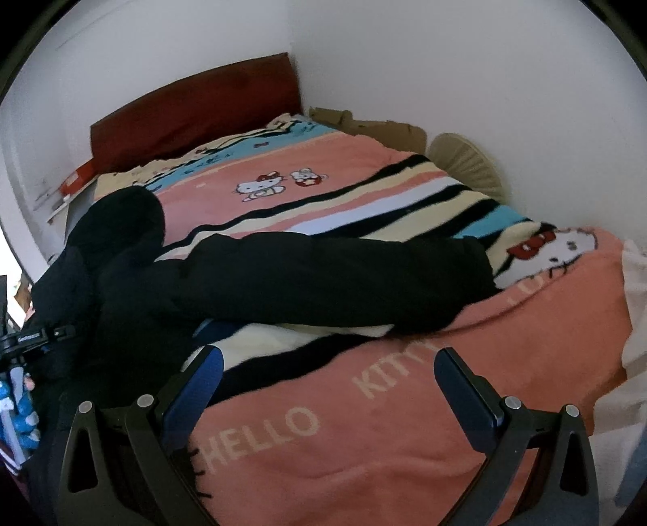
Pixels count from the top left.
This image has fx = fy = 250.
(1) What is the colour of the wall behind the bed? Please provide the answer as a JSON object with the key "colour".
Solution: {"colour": "white"}
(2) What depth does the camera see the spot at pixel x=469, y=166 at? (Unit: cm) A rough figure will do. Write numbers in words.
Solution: Forty-eight centimetres.
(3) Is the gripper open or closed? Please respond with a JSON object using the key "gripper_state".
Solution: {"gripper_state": "open"}
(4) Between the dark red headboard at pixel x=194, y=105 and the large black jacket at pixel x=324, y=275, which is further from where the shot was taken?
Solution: The dark red headboard.
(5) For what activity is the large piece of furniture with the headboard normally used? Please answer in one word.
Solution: Sleeping
